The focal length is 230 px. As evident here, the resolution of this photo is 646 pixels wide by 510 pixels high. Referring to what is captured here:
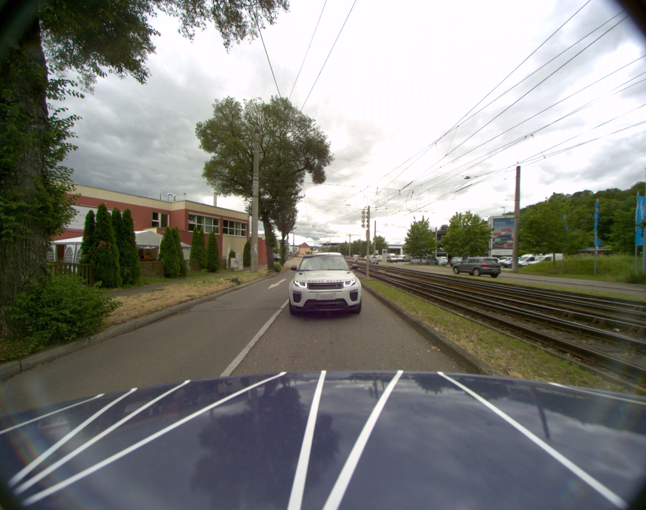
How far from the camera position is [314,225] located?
59598 millimetres

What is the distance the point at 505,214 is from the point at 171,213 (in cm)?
6366

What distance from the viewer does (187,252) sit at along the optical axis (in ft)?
58.6

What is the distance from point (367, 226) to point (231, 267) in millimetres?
16603

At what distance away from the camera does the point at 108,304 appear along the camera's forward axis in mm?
4603

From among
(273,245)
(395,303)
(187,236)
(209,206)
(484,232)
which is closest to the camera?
(395,303)

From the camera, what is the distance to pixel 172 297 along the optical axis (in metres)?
8.22

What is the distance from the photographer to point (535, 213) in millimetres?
22945

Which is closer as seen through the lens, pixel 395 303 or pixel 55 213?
pixel 55 213

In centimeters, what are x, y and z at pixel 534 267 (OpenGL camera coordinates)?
(2450, -113, -2643)

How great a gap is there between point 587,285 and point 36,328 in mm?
25343

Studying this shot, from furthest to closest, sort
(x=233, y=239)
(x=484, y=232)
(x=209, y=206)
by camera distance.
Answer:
(x=484, y=232), (x=233, y=239), (x=209, y=206)

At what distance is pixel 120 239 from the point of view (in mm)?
10208

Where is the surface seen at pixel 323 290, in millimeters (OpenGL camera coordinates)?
(-12, -784, -5380)

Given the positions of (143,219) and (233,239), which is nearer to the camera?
(143,219)

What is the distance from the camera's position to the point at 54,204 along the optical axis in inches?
157

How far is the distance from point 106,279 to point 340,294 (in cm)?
995

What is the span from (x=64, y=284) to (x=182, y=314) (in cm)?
320

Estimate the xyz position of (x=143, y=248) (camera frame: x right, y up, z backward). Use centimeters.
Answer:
(-1210, 58, -1519)

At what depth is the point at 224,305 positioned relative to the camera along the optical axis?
26.6ft

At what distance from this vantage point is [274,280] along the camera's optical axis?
16388mm

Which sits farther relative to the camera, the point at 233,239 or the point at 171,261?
the point at 233,239

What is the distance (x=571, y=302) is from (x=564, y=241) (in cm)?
1831
